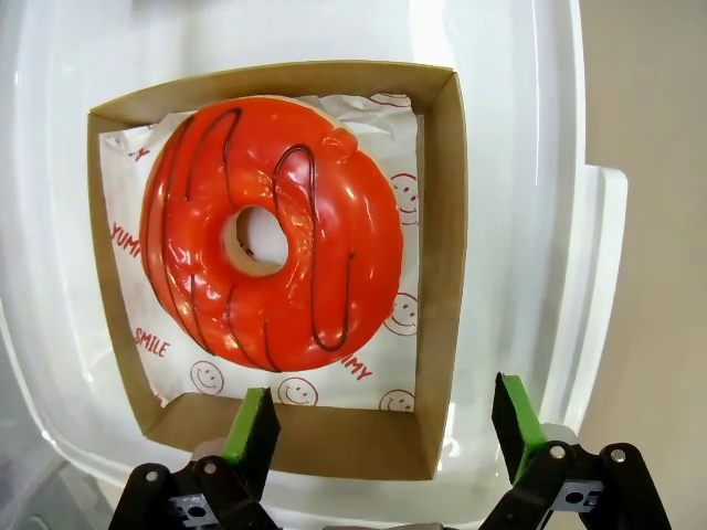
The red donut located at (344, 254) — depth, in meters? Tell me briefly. 0.111 m.
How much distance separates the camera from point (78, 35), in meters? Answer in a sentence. Point (78, 35) sits about 0.140 m away.
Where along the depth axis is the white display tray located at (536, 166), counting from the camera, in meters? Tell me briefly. Maybe 0.123 m.
